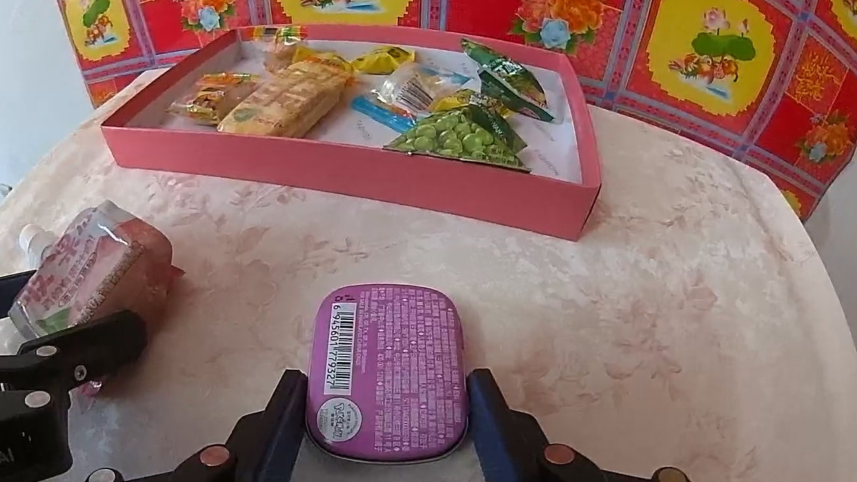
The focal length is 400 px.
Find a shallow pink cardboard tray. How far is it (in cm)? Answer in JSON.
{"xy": [551, 200], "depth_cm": 15.4}
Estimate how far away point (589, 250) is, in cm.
16.7
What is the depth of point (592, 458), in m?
0.110
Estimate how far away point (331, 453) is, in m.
0.103
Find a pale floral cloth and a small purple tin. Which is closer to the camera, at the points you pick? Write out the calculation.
Pale floral cloth: pixel (687, 337), depth ≈ 13.6 cm
Small purple tin: pixel (387, 366), depth ≈ 11.4 cm
Compare the depths: 11.4 < 13.6
Closer: small purple tin
